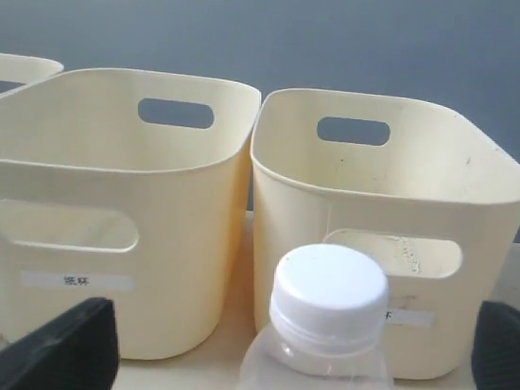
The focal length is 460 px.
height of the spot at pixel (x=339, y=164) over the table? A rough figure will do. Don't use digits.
Sixty-five millimetres.
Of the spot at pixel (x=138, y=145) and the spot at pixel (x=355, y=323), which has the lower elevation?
The spot at pixel (x=138, y=145).
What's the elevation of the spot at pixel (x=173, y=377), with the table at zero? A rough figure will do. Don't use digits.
Zero millimetres.
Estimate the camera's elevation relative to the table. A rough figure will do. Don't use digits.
Two hundred forty-three millimetres.
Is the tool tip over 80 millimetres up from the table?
Yes.
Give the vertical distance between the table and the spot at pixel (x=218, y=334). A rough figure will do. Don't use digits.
Zero millimetres.
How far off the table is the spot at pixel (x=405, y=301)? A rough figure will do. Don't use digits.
Seventy-two millimetres.
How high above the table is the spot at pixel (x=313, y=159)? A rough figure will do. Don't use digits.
Sixty-nine millimetres.
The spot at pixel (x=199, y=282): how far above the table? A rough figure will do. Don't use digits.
Sixty millimetres.
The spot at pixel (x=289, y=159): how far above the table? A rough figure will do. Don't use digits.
Seventy-three millimetres.
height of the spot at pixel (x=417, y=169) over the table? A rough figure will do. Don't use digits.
Seventy-seven millimetres.
